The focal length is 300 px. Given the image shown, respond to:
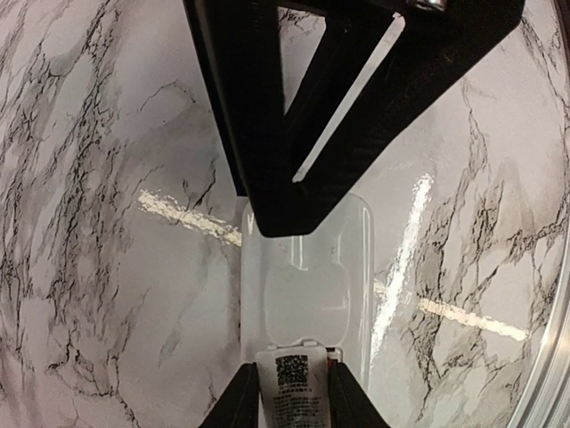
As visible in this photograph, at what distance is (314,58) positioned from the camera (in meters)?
0.09

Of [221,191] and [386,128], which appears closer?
[386,128]

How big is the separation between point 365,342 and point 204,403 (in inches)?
3.01

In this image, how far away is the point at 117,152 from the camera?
0.12m

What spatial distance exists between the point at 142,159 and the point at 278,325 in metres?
0.09

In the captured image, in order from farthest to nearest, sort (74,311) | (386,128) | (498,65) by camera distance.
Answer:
(498,65) > (74,311) > (386,128)

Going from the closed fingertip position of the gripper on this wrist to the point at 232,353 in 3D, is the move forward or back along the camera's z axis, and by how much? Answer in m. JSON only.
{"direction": "forward", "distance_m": 0.024}

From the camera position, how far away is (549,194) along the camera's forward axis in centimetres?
12.8

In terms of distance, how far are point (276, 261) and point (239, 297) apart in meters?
0.03

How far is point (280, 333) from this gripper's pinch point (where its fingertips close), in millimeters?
16

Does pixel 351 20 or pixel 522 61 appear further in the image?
pixel 522 61

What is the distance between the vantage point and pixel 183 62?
0.13 m

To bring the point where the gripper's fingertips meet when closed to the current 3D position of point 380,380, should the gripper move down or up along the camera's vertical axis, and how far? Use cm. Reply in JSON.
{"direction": "down", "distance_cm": 1.8}

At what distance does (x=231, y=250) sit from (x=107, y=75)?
0.387 ft

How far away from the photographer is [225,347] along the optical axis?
0.12 m

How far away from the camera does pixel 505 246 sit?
0.12 meters

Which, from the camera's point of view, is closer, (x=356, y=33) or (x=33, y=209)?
(x=356, y=33)

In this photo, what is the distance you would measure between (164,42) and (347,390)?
0.571 ft

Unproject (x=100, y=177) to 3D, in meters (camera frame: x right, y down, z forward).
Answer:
(-0.091, -0.020, 0.123)

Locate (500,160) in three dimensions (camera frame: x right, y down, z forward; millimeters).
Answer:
(110, -32, 129)

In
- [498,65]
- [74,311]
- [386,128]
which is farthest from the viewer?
[498,65]

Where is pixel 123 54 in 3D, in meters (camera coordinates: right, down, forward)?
(-0.092, -0.091, 0.131)

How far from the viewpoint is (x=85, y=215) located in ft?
0.40

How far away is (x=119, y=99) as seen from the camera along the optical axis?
128mm

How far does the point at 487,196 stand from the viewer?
127mm

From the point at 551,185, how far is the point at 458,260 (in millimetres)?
85

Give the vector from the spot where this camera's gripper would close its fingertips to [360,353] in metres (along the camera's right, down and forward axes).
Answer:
(0.029, 0.003, 0.024)
